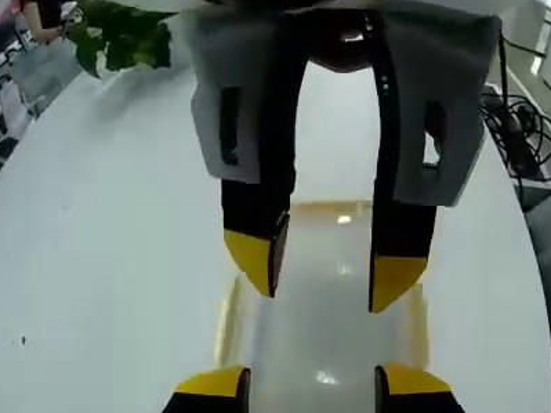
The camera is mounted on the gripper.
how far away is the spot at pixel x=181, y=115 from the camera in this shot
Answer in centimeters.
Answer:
44.5
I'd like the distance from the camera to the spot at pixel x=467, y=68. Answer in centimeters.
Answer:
5.9
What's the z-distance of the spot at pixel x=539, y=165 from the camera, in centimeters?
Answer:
36.4
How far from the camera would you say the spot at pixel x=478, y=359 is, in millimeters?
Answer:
162
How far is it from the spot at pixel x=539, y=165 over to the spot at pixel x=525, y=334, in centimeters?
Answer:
38.6
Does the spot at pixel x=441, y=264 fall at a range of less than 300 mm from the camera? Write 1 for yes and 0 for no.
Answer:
1
